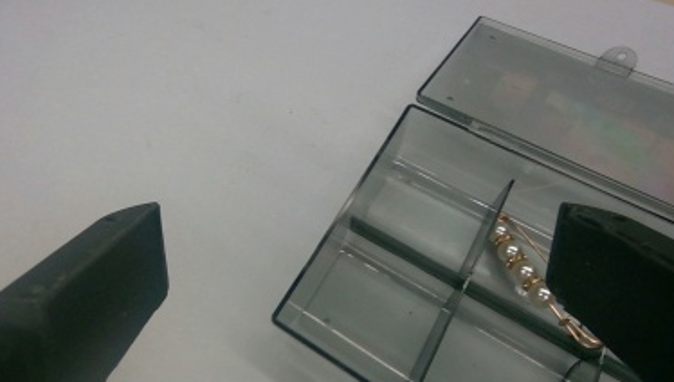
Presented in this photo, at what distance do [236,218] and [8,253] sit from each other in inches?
5.02

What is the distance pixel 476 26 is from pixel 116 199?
263mm

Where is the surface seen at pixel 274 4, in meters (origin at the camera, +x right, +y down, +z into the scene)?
(-0.048, -0.143, 0.297)

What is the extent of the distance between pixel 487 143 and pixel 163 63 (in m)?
0.220

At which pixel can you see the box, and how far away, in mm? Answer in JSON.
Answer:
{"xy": [388, 300], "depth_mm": 196}

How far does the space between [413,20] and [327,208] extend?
0.162 meters

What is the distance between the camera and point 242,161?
0.234 m

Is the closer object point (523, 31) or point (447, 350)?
point (447, 350)

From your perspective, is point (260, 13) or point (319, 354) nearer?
point (319, 354)

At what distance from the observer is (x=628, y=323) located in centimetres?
7.3

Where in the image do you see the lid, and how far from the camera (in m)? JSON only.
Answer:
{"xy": [570, 121], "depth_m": 0.241}

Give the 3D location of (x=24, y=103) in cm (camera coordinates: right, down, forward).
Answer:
(-21.2, -5.9, 25.4)

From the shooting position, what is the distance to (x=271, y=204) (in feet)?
0.723

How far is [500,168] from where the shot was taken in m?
0.202

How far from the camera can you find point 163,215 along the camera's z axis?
0.217 metres

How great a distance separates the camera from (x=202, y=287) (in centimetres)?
19.9

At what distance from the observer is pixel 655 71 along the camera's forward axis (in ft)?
0.864

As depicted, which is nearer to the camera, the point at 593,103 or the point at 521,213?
the point at 521,213

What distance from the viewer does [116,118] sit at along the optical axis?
249 millimetres
